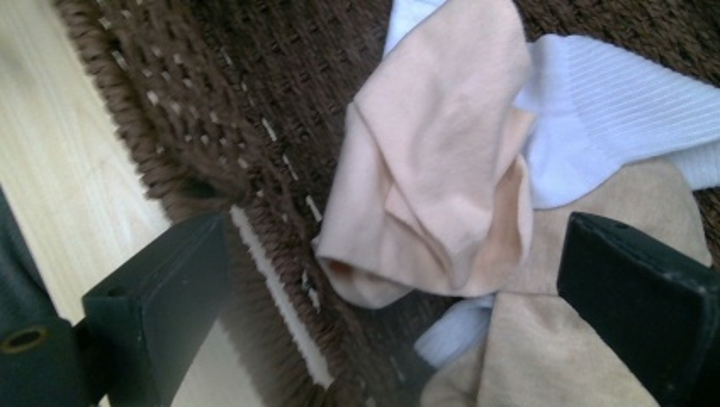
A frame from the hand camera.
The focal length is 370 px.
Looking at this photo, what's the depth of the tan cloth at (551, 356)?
Its depth is about 0.169 m.
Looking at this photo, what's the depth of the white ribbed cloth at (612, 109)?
Its depth is about 0.171 m.
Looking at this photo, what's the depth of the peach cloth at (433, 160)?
Its depth is about 0.162 m.
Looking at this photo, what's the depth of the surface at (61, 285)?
Its depth is about 0.230 m.
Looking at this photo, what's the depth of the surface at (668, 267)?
Its depth is about 0.065 m.
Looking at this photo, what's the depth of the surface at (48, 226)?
Its depth is about 0.234 m.
